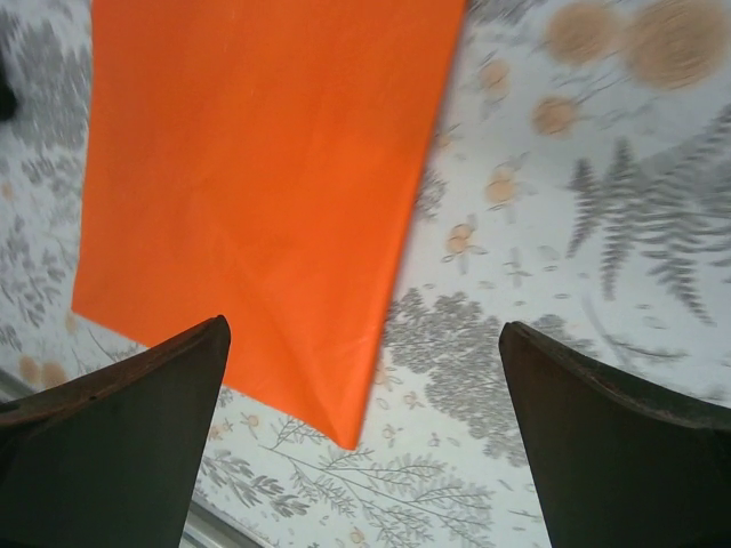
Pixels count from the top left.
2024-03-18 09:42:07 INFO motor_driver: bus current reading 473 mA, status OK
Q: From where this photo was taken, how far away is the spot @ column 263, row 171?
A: 29.5 centimeters.
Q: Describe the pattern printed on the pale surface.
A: Ferns, leafy sprigs and flowers
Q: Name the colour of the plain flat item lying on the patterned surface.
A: Bright orange
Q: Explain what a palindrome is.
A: A palindrome is a word or phrase that reads the same forwards and backwards.
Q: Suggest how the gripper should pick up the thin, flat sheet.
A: Pinch a corner or edge gently
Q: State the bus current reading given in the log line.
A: 473 mA
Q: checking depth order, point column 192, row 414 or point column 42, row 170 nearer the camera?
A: Point column 192, row 414.
